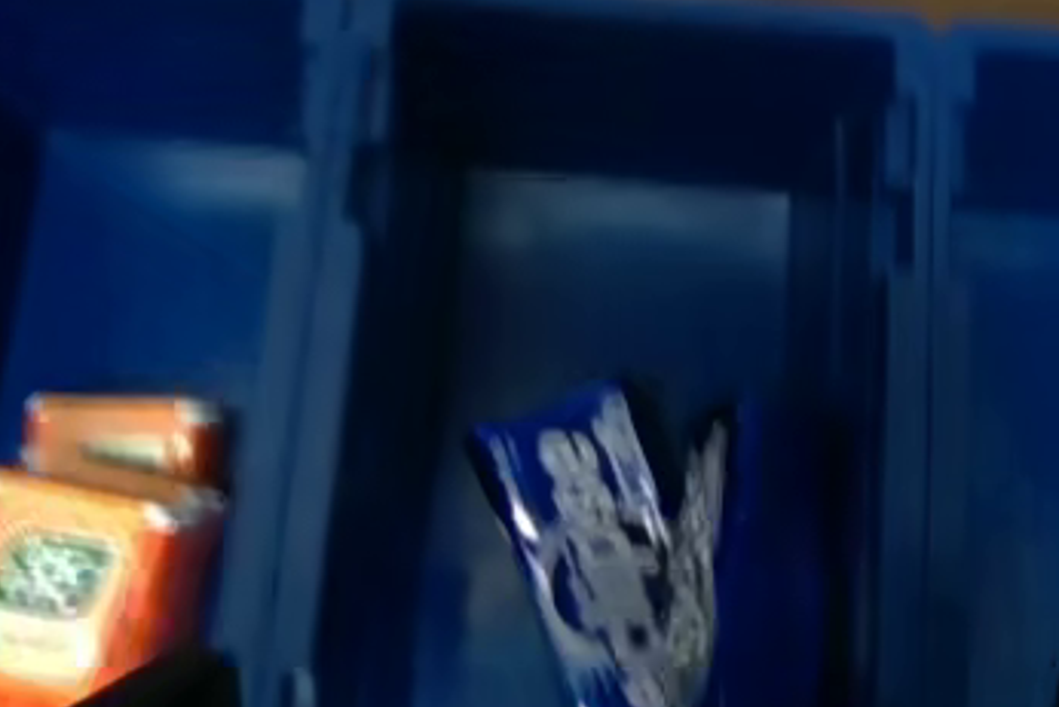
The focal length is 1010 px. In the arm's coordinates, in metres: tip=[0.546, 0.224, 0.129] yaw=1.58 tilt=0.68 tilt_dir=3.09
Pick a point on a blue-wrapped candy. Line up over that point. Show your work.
Blue-wrapped candy: pixel (613, 564)
Where the gripper would land: (635, 588)
Error right in the image: about -0.005 m
Error up in the image: about 0.005 m
Image right, in the arm's axes = (cos(yaw), sin(yaw)) = (cos(1.58), sin(1.58)) = (-0.009, 1.000)
Image up, in the arm's axes = (-sin(yaw), cos(yaw)) = (-1.000, -0.009)
Move = error right * image right + error up * image up = -0.005 * (-0.009, 1.000) + 0.005 * (-1.000, -0.009) = (-0.005, -0.005) m
Goal = tip + move = (0.546, 0.224) + (-0.005, -0.005) = (0.541, 0.219) m
Distance to move = sqrt((-0.005)^2 + (-0.005)^2) = 0.007 m
Lined up to begin with (within 0.02 m)? 0.007 < 0.02, so yes
